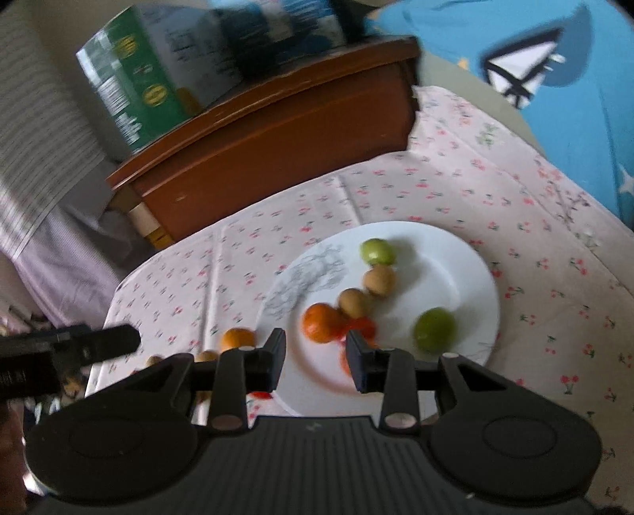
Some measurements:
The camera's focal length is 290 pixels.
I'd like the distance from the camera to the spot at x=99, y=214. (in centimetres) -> 52.1 cm
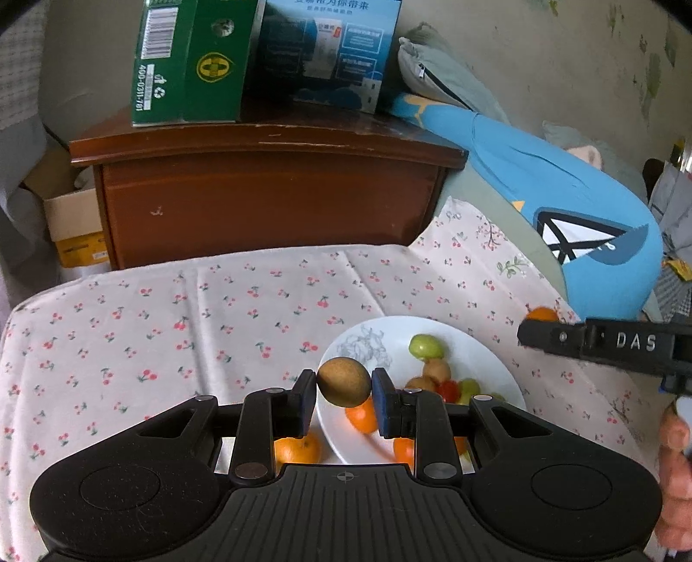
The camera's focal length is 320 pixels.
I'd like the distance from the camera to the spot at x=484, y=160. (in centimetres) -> 37.7 cm
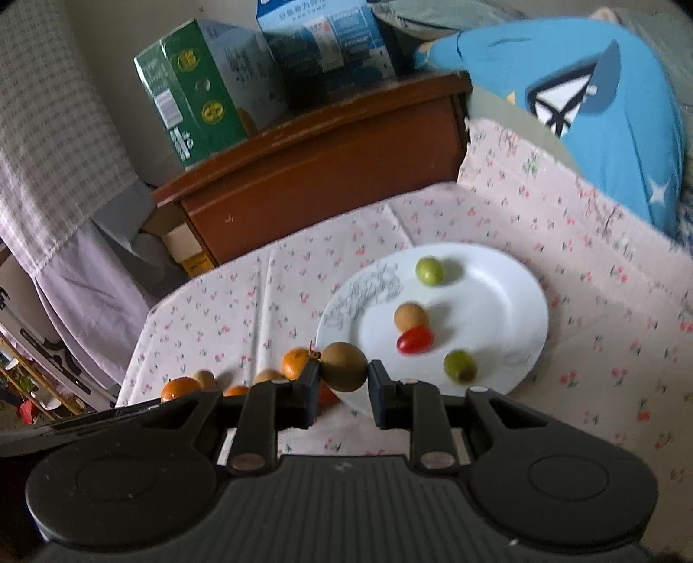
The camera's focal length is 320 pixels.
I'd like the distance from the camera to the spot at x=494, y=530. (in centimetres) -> 3.6 cm
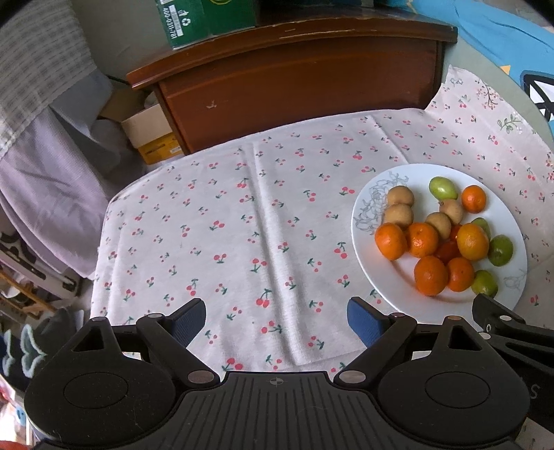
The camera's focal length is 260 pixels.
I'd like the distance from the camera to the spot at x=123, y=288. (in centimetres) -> 26.2 cm
